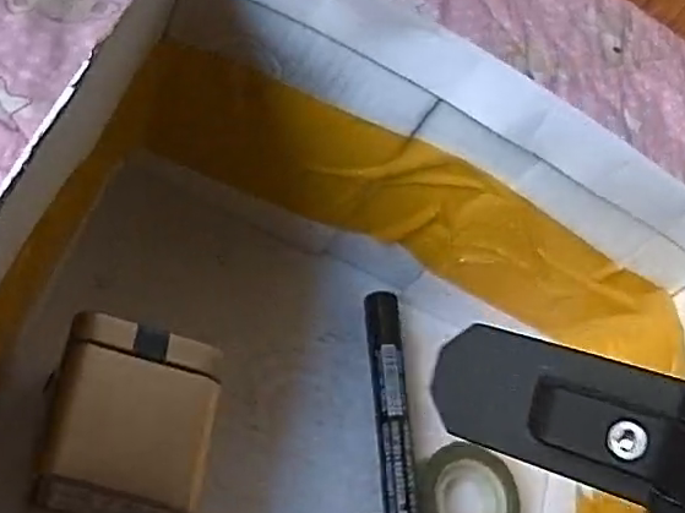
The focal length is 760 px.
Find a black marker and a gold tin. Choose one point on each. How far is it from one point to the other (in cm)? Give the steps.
Black marker: pixel (391, 408), depth ~ 27.2 cm
Gold tin: pixel (134, 420), depth ~ 20.5 cm
Gap in the image plane ~ 8.4 cm
Depth gap = 27.2 - 20.5 = 6.7 cm
Straight-line distance = sqrt(gap in the image plane**2 + depth gap**2) = sqrt(8.4**2 + 6.7**2) = 10.7 cm
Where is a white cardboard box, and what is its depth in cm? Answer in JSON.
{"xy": [569, 145], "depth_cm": 22.0}
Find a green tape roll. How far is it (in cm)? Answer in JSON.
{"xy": [473, 508], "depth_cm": 27.6}
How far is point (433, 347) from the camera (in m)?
0.305
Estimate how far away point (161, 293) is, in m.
0.276
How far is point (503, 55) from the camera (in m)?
0.422
